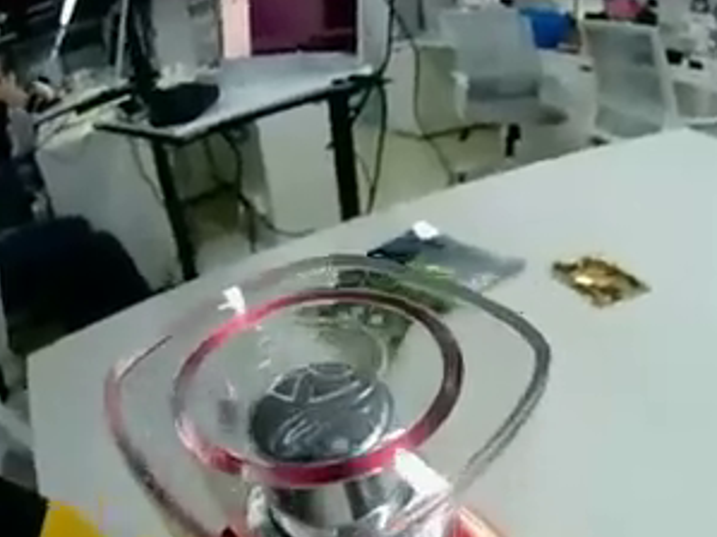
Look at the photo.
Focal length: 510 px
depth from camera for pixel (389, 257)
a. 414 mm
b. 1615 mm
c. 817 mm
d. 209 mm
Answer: a
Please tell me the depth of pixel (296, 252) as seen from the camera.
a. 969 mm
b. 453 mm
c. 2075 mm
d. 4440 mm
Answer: b
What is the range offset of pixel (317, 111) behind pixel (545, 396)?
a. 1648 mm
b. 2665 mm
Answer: a
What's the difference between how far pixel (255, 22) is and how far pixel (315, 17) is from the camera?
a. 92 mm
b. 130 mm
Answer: a
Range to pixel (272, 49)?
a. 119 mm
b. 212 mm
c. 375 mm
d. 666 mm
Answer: d
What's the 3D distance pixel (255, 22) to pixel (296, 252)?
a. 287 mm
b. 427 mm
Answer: b
